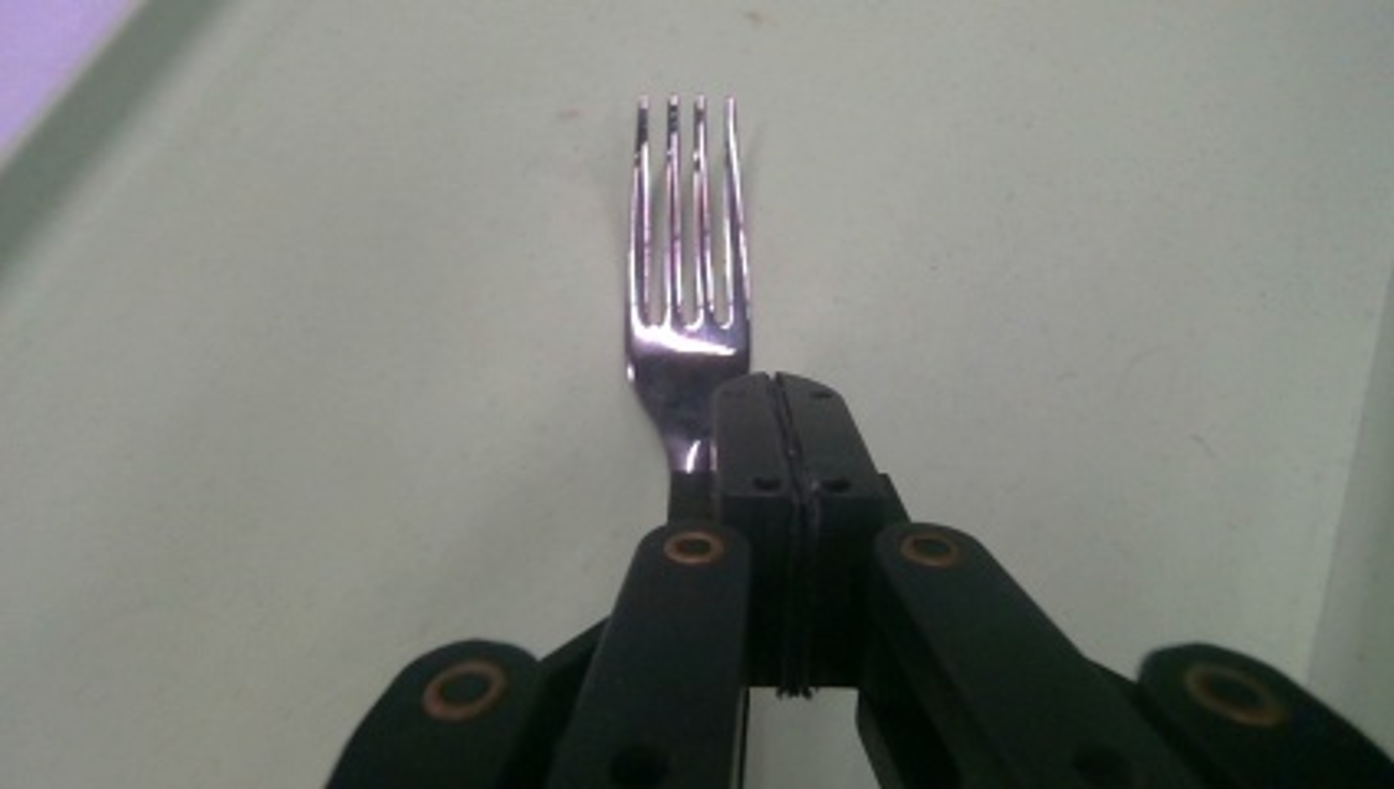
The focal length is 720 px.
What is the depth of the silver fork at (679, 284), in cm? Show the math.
Physical span ≈ 2.3 cm
Endpoints: (629, 284), (744, 284)
Span in the image = 744 − 629 = 115 px
Distance from the camera = focal length × physical span ÷ span in the image = 720 × 2.3 ÷ 115 = 14.4 cm
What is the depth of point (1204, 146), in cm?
15.8
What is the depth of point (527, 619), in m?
0.127
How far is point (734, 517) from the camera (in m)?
0.075
